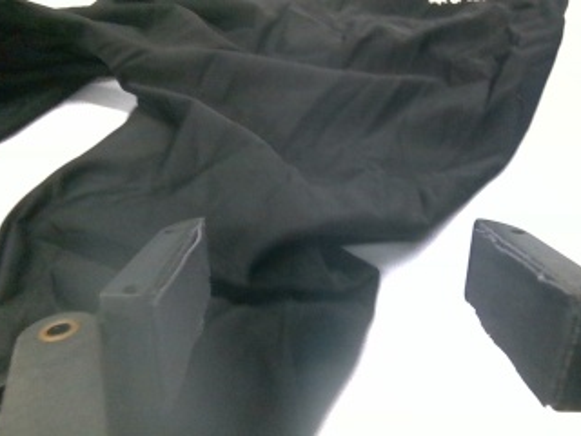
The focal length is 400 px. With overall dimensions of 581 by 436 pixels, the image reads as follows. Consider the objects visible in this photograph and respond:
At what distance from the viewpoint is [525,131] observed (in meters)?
0.192

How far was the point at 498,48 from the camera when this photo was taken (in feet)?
0.711

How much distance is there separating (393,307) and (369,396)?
0.036m

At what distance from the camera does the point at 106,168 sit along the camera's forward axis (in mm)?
191

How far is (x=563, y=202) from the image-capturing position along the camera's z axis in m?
0.169

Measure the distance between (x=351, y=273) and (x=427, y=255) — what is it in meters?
0.034

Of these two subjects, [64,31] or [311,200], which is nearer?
[311,200]

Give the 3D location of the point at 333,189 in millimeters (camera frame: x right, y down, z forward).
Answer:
(19, -12, 173)

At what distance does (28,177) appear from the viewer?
0.204m

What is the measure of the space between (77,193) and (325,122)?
12.4 centimetres

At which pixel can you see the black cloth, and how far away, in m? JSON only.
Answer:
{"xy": [282, 137], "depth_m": 0.201}

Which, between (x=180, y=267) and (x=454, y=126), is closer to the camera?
(x=180, y=267)

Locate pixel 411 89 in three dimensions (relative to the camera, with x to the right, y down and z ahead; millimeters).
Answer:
(65, -69, 210)

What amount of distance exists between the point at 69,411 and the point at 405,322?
0.117 metres

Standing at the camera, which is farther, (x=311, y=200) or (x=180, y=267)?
(x=311, y=200)

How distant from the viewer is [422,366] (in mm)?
133

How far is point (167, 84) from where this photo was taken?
22.5 cm

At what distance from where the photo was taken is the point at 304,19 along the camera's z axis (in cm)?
26.3
